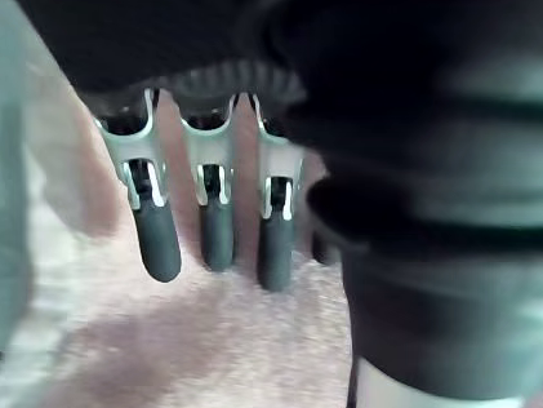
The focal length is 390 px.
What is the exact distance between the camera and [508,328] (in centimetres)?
6.3

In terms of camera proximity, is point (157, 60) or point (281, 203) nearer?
point (157, 60)

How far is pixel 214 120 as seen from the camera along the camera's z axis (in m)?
0.139

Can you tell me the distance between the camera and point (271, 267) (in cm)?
15.7

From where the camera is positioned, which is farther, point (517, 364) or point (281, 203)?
point (281, 203)

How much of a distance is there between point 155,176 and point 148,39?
0.061m

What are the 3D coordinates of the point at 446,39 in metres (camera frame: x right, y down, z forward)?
(0.022, -0.020, 0.053)

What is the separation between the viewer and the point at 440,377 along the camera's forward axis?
7.0 cm

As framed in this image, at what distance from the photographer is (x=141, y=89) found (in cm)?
9.7

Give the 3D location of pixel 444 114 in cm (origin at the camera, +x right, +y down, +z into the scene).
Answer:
(2.3, -1.1, 5.4)

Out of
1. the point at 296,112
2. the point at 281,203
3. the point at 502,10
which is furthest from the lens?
the point at 281,203

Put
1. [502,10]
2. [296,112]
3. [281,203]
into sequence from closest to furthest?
[502,10]
[296,112]
[281,203]

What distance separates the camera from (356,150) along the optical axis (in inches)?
2.50

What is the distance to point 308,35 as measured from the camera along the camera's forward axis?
0.066m

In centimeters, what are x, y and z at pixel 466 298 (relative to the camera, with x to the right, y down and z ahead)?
(3.1, 1.5, 6.2)

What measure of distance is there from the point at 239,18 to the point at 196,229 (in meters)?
0.114

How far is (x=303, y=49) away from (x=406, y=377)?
0.206 feet

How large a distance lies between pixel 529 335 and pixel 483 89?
0.040m

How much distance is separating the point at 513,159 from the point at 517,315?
0.084 ft

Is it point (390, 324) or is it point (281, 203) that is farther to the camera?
point (281, 203)

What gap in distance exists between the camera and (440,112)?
0.179ft

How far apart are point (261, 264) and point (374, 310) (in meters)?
0.091

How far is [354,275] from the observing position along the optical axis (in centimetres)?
7.2
